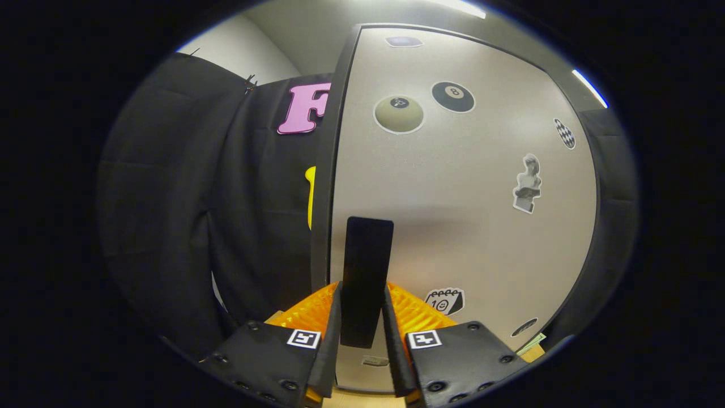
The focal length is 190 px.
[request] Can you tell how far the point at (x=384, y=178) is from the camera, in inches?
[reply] 5.4
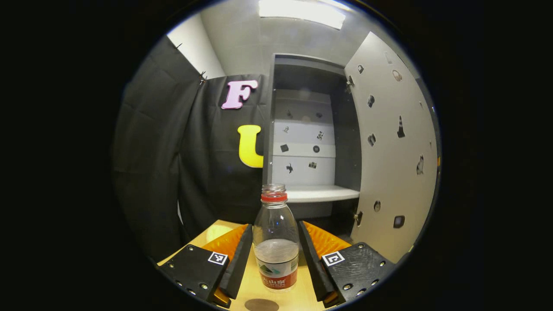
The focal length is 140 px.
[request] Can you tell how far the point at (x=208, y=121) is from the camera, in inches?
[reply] 38.0
